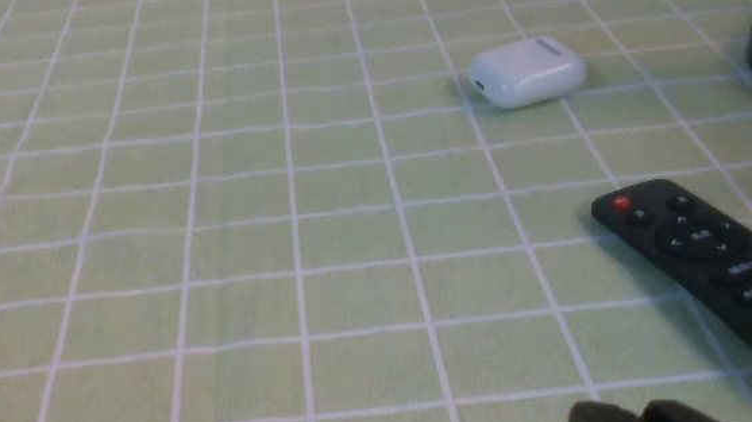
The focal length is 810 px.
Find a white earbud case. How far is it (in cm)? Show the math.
Location: (525, 72)
Opposite edges: (473, 87), (581, 57)
Size in pixels = √((581 - 473)² + (87 - 57)²) = 112 px
Real size ≈ 5.6 cm
Distance from the camera = focal length · real size / size in pixels = 810 · 5.6 / 112 = 40.5 cm
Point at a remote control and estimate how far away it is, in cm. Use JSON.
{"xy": [685, 232], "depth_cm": 31.8}
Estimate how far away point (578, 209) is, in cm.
35.9
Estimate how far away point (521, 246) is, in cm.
34.4
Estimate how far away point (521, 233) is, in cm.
35.0
